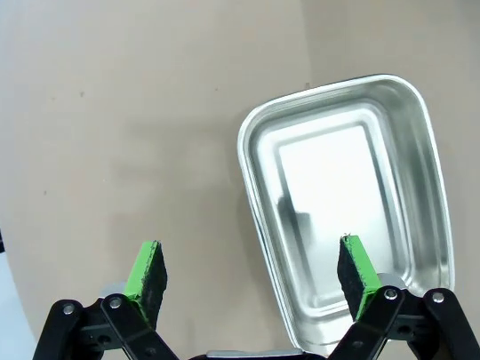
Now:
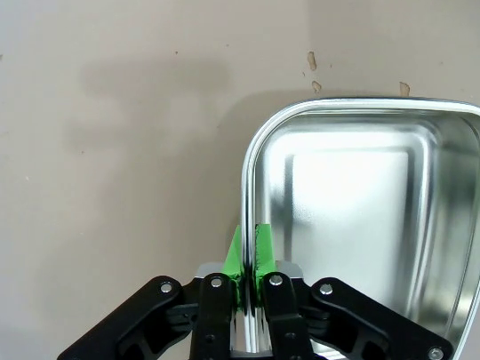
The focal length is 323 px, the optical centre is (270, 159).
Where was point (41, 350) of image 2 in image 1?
hidden
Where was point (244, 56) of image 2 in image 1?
[265, 89]
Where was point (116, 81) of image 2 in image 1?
[179, 110]
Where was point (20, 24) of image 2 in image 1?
[101, 70]
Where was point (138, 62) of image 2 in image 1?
[194, 96]
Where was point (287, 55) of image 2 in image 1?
[295, 86]
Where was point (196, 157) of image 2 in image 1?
[237, 159]
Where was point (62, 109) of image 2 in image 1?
[139, 130]
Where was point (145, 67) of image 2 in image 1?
[199, 99]
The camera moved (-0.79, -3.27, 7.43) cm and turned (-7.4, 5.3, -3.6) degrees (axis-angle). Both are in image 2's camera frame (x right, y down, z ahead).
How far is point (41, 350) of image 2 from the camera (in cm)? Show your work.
In image 1: hidden, so can't triangulate
Estimated depth ≈ 17.5 cm
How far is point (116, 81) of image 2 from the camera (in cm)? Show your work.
In image 1: (179, 110)
Lens distortion: too large to triangulate
Estimated depth ≈ 15.5 cm
